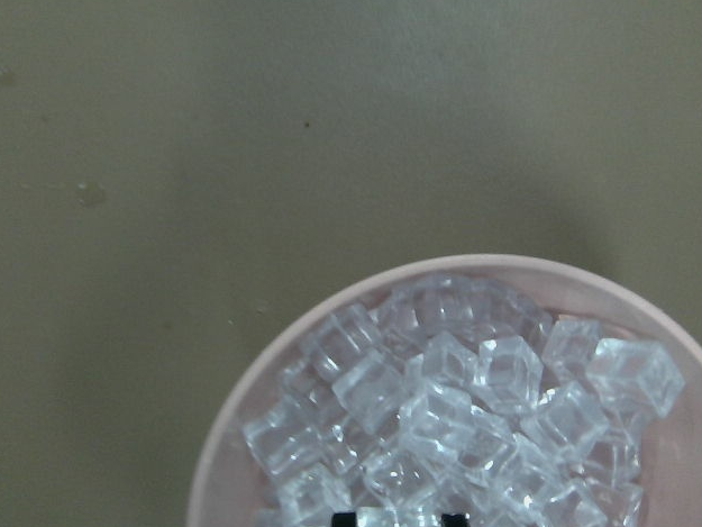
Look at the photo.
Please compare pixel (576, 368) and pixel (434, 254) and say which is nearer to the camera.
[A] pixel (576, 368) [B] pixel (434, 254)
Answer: [A] pixel (576, 368)
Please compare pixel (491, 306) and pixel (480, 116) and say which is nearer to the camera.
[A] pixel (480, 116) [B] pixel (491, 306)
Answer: [B] pixel (491, 306)
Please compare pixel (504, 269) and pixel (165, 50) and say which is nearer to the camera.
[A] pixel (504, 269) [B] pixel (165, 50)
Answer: [A] pixel (504, 269)
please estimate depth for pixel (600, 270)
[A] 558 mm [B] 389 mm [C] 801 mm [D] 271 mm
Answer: [D] 271 mm
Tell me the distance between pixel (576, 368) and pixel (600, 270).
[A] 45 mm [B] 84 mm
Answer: [B] 84 mm
